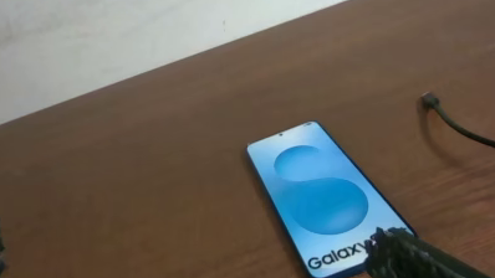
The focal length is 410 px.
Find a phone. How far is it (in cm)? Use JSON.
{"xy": [335, 209], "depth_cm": 29.7}
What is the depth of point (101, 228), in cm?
36.6
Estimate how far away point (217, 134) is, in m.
0.435
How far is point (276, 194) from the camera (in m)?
0.329
